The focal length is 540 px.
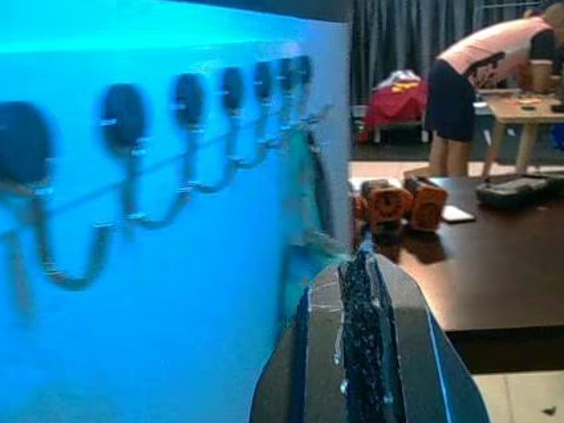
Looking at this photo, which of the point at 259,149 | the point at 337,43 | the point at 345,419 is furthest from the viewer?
the point at 337,43

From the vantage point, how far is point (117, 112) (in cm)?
15.3

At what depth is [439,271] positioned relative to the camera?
0.796m

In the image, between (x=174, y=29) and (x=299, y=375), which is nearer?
(x=299, y=375)

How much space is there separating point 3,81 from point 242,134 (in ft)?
0.479

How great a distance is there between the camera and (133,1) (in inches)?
6.60

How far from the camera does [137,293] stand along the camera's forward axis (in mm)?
171

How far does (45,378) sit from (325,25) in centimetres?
35.0

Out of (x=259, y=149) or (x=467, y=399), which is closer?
(x=467, y=399)

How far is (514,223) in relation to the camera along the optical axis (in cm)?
96.5

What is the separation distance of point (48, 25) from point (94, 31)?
19 mm

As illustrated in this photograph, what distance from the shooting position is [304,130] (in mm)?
364

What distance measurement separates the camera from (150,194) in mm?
176

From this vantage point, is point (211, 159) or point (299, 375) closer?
point (299, 375)

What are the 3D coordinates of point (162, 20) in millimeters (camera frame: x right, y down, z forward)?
(-42, -67, 184)

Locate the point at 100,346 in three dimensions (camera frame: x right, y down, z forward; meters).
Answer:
(-0.051, 0.038, 0.153)

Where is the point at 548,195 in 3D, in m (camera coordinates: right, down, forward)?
(0.537, -0.033, 1.096)

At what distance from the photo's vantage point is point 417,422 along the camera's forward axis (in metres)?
0.072

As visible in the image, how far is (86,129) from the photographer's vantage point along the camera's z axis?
0.143m

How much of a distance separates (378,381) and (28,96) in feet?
0.325

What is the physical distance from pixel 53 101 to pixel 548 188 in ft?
3.693

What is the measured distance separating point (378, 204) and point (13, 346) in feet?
2.737

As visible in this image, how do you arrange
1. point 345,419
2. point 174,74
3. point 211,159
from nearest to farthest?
point 345,419 < point 174,74 < point 211,159
